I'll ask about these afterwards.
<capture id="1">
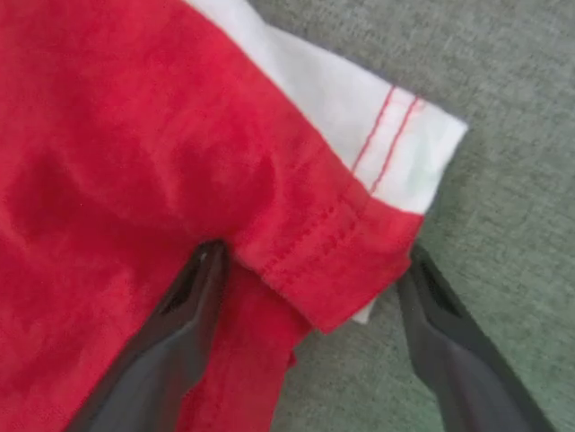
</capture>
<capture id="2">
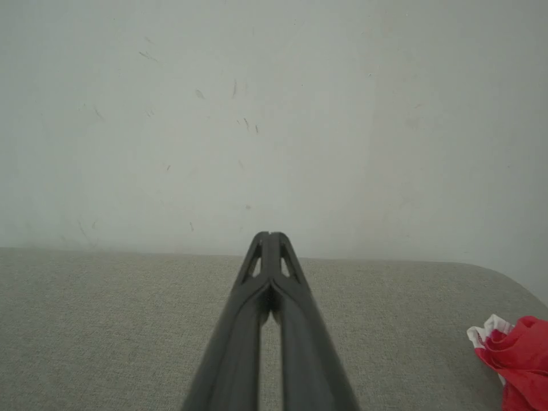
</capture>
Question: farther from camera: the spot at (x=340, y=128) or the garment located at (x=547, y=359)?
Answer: spot at (x=340, y=128)

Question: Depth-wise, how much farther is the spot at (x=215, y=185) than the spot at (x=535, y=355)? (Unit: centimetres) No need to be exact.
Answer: 35

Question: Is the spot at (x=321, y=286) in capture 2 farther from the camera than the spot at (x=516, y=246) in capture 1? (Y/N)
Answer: Y.

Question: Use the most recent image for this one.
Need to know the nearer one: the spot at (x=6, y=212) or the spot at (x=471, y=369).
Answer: spot at (x=471, y=369)

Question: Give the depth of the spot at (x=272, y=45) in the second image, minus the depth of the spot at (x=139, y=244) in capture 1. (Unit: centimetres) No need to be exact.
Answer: 34

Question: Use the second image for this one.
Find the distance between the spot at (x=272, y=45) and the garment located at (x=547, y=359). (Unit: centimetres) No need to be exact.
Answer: 49

